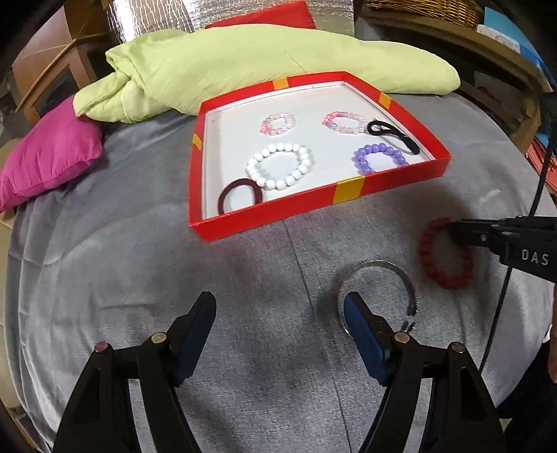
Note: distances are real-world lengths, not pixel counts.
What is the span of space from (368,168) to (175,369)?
21.1 cm

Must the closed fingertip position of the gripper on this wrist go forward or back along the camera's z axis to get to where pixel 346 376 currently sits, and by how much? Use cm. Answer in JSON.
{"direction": "back", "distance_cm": 1.9}

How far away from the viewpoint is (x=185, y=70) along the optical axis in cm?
24.3

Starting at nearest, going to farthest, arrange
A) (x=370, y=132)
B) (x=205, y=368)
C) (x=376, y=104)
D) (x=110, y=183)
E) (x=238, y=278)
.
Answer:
(x=205, y=368), (x=238, y=278), (x=370, y=132), (x=376, y=104), (x=110, y=183)

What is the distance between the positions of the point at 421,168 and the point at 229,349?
22.4 centimetres

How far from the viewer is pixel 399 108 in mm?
207

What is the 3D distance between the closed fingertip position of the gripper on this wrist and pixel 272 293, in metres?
0.019

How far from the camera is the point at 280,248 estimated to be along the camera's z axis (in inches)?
6.60

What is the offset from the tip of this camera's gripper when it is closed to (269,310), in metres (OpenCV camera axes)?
(-0.006, 0.014, 0.011)

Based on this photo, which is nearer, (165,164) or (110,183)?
(165,164)

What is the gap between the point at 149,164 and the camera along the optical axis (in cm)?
27.8

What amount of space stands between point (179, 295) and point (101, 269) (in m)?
0.127

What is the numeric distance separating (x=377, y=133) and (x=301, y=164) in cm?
10.6

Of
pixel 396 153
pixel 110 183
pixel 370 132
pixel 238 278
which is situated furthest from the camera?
pixel 110 183

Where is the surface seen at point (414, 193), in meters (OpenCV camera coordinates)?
(0.132, -0.044, 0.174)

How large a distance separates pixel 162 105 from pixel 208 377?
40.7 centimetres

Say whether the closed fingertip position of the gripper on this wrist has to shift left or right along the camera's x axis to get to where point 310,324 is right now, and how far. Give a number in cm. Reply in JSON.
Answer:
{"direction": "right", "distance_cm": 2.1}

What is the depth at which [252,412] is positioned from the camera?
4.17 inches

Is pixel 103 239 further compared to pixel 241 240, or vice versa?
pixel 103 239

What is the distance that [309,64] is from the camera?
0.277 m

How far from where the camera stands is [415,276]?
0.135 m

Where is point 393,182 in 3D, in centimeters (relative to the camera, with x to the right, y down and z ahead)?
(10.6, -5.3, 17.2)

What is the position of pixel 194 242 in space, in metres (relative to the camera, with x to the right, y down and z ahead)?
(-0.076, 0.003, 0.184)

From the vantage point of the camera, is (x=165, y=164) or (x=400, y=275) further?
(x=165, y=164)

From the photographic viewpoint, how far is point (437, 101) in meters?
0.300

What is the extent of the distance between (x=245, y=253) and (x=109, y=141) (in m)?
0.443

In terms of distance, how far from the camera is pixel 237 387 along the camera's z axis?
0.115m
